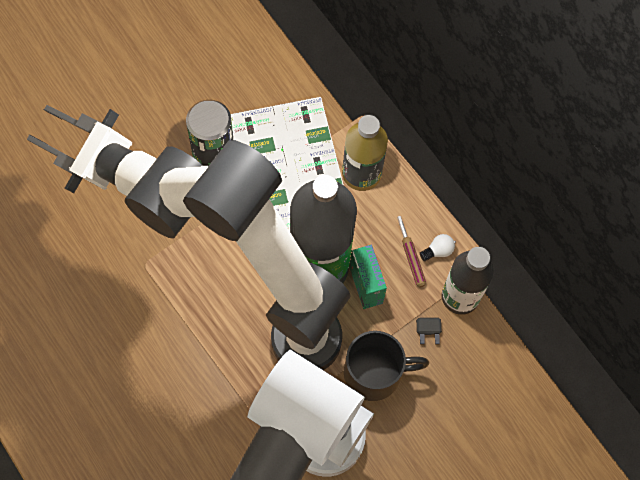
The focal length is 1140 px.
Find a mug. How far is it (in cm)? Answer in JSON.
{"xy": [377, 365], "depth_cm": 165.8}
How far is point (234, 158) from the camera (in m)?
1.269
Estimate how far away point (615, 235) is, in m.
2.031
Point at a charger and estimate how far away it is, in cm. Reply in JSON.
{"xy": [429, 328], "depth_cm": 167.2}
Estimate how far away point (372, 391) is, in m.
1.585
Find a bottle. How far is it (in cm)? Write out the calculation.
Location: (324, 224)
Edge pixels: (290, 222), (353, 231)
Apparent span = sqrt((353 - 290)^2 + (231 - 222)^2) = 64 px
Real span: about 8.3 cm
Distance = focal length * real span / apparent span = 1140 * 8.3 / 64 = 147.8 cm
